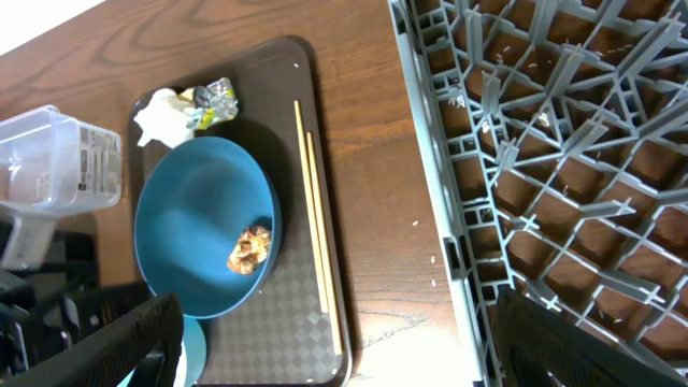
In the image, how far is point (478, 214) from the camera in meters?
0.31

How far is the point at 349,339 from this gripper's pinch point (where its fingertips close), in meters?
0.29

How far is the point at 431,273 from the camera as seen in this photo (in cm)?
33.8

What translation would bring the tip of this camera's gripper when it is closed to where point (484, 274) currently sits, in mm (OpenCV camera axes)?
(129, 39, 216)

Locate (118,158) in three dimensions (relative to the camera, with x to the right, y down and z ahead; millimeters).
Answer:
(-328, -49, 512)

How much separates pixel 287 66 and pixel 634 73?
0.34 metres

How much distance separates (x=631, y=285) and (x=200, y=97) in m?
0.47

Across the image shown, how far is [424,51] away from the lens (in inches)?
13.51

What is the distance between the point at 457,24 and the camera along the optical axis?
336 mm

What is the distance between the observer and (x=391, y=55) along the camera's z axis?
376 millimetres

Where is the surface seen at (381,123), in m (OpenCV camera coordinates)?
(0.043, -0.073, 0.373)

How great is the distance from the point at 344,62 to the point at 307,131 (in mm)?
89

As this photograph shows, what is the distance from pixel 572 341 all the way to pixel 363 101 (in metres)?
0.34

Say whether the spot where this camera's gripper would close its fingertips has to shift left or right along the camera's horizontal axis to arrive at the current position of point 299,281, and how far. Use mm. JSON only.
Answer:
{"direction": "left", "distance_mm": 46}

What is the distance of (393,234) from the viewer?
1.167 ft

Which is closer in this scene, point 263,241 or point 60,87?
point 263,241

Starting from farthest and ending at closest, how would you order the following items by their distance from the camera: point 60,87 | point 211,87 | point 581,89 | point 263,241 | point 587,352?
point 60,87, point 211,87, point 263,241, point 581,89, point 587,352

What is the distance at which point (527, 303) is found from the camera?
8.7cm

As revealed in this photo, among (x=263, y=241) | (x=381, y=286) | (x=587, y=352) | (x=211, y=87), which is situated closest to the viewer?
(x=587, y=352)

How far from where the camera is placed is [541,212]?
0.989 ft

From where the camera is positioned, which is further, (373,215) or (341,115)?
(341,115)

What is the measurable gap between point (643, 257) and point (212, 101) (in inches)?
18.16

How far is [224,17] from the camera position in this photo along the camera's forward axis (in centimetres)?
47.4

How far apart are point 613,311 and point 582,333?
0.27m

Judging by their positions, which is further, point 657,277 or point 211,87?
point 211,87

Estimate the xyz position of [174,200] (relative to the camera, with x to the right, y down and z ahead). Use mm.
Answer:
(-213, 11, 446)

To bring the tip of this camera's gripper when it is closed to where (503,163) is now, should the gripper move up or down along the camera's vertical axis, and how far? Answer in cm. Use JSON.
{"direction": "up", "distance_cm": 5.8}
